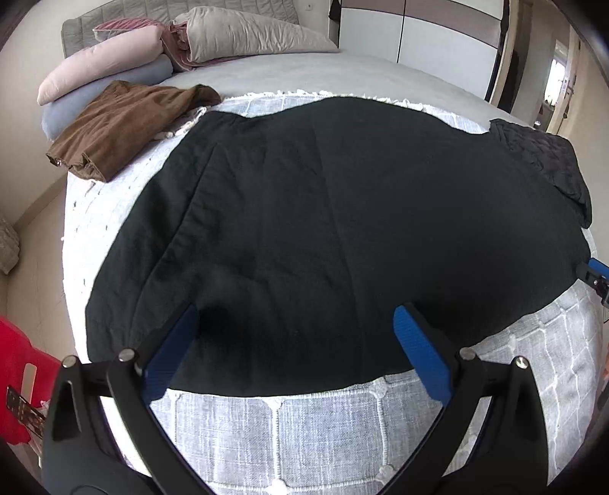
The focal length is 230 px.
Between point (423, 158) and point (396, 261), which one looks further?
point (423, 158)

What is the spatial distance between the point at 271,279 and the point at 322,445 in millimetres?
108

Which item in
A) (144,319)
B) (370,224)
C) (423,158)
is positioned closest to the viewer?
(144,319)

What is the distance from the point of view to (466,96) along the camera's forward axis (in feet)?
2.548

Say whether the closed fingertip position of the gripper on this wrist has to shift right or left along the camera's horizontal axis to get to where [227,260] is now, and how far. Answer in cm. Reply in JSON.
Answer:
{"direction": "left", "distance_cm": 4.1}

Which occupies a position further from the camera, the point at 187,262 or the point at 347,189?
the point at 347,189

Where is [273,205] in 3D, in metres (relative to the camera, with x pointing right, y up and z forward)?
(-0.017, 0.029, 0.173)

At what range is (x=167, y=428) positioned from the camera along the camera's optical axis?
100mm

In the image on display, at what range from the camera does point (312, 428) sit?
10.9 centimetres

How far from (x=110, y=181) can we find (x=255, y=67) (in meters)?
0.698

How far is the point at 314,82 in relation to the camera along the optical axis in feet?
1.762

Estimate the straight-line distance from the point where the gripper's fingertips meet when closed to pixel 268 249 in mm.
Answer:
38

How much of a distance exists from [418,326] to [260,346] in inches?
2.94

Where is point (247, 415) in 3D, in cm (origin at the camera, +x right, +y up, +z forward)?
(-3.0, -10.4, 11.3)

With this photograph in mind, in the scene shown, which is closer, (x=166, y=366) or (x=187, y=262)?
(x=166, y=366)

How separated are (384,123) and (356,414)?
0.308 metres

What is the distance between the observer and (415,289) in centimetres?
12.6

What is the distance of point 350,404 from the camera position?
11.8cm

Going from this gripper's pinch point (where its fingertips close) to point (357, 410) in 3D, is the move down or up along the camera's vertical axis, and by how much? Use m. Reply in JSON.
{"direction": "down", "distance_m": 0.067}

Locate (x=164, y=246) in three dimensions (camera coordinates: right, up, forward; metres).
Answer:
(-0.086, -0.001, 0.137)

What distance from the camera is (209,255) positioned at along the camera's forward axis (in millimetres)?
137

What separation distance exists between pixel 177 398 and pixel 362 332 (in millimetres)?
125

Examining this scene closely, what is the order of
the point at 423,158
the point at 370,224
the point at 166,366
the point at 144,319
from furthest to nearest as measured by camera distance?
the point at 423,158 → the point at 370,224 → the point at 144,319 → the point at 166,366

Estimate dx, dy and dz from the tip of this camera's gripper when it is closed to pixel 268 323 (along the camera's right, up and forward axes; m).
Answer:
(-0.013, -0.005, -0.017)

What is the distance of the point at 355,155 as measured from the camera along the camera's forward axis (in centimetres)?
21.4

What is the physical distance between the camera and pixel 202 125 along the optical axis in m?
0.281

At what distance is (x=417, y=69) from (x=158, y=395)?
7.338ft
